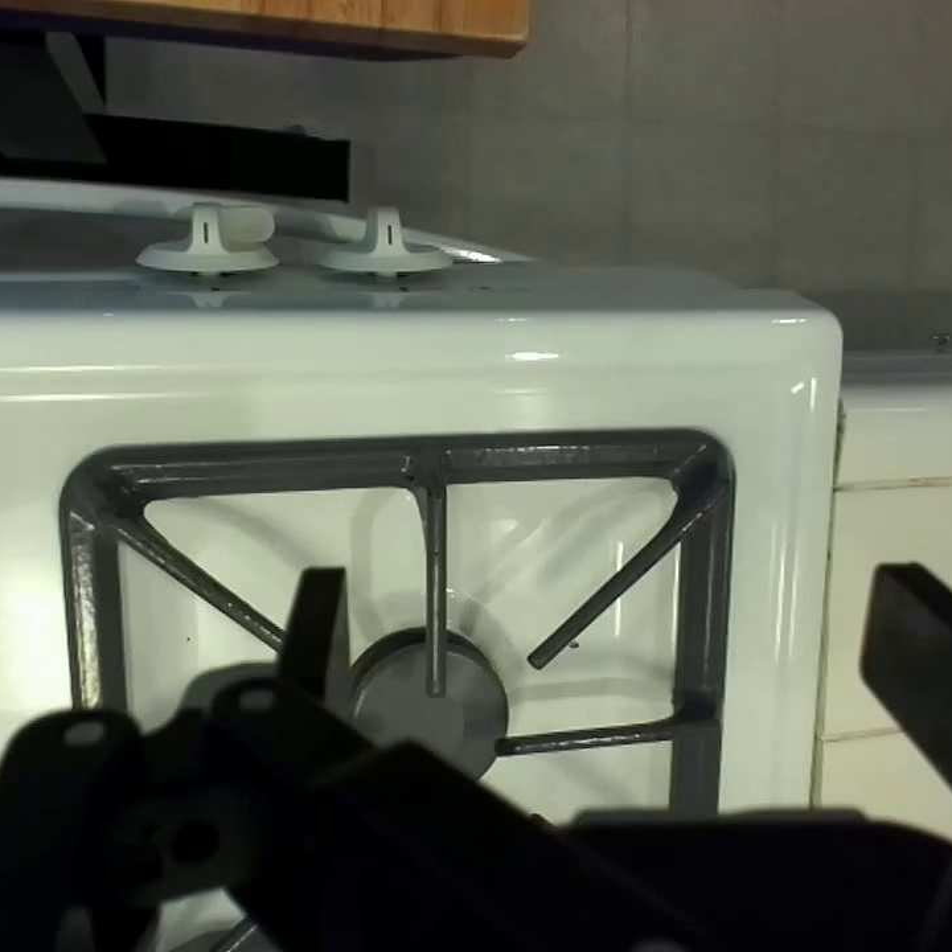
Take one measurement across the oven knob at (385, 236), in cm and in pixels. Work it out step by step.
Real span ~ 2.8 cm
Edges: (385, 208), (385, 275)
Span in the image = 275 - 208 = 67 px
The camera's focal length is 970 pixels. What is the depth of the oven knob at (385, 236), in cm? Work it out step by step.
Distance = focal length * real span / span in the image = 970 * 2.8 / 67 = 40.5 cm
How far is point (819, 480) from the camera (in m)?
0.395
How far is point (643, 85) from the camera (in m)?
1.210
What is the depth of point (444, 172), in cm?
117.5
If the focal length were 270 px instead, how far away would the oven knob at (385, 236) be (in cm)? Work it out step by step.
Distance = focal length * real span / span in the image = 270 * 2.8 / 67 = 11.3 cm
